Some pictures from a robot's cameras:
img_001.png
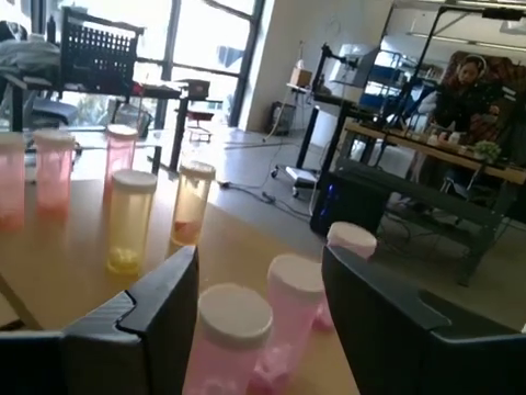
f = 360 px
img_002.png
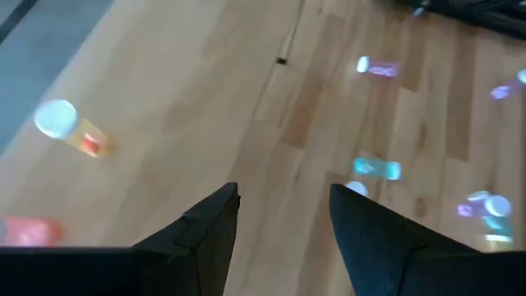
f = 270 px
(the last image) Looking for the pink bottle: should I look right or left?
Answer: Right
